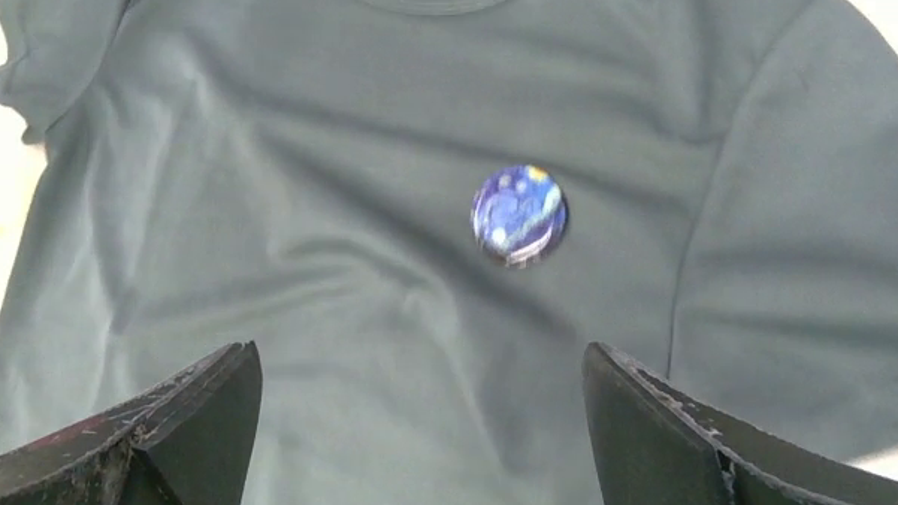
The approach depth from the fingertips to the fabric at (277, 79) is about nine inches.
The arm's lateral step to align the jaws with the fabric at (277, 79) is three inches left.
